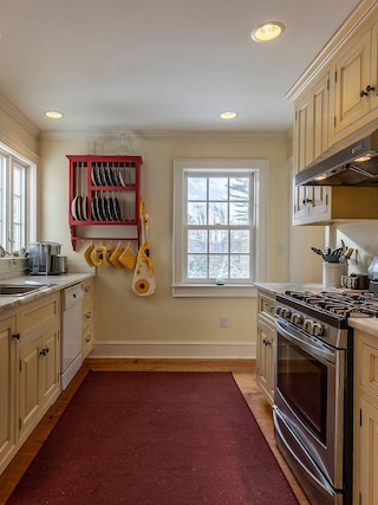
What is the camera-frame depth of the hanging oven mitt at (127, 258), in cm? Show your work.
Edges: (128, 243), (128, 270)
Physical span across the line of sight ≈ 27.5 cm
Apparent span = 270 - 243 = 27 px
Focal length ≈ 340 px
Distance = focal length · physical span / apparent span = 340 · 27.5 / 27 = 346.3 cm
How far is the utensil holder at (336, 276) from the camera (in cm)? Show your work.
Edges: (335, 262), (335, 288)
Physical span across the line of sight ≈ 18.7 cm
Apparent span = 288 - 262 = 26 px
Distance = focal length · physical span / apparent span = 340 · 18.7 / 26 = 244.5 cm
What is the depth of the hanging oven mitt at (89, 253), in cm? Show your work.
Edges: (90, 242), (90, 267)
Physical span across the line of sight ≈ 25.5 cm
Apparent span = 267 - 242 = 25 px
Distance = focal length · physical span / apparent span = 340 · 25.5 / 25 = 346.8 cm
